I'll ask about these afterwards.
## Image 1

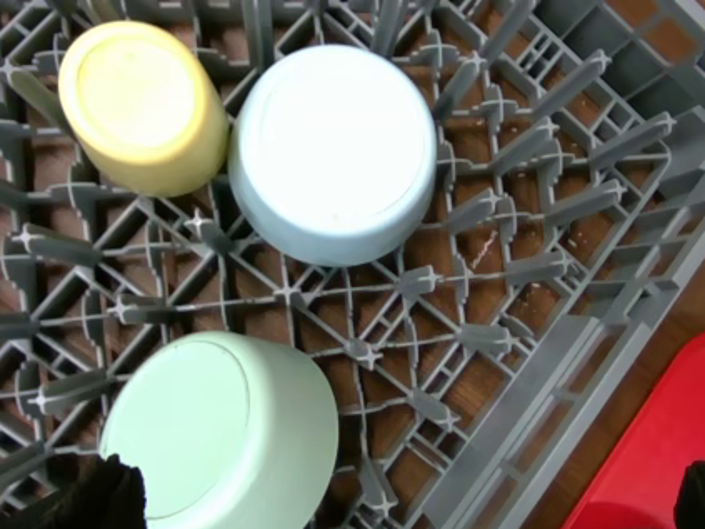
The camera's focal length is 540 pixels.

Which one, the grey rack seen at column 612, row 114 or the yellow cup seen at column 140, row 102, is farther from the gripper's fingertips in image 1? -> grey rack
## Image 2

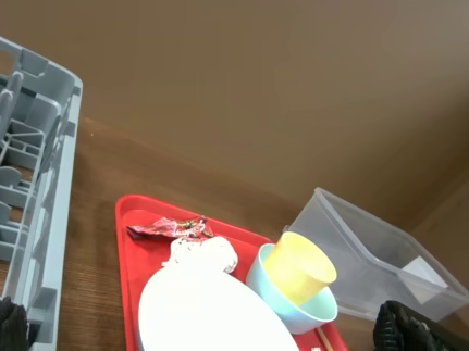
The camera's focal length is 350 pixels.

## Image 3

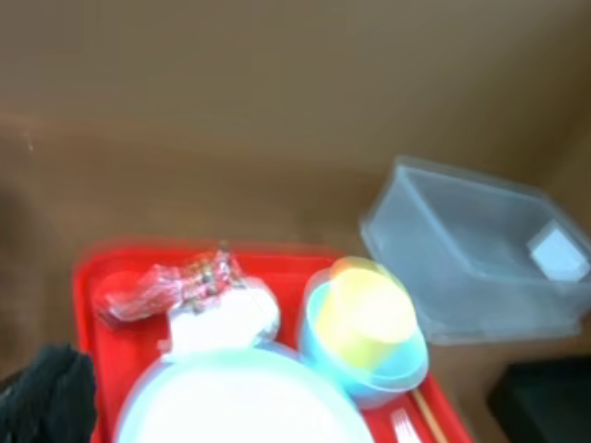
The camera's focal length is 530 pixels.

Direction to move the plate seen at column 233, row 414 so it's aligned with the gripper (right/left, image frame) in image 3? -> right
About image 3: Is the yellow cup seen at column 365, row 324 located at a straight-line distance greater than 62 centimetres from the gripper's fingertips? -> no
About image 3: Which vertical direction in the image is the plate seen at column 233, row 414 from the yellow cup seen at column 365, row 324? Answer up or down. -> down
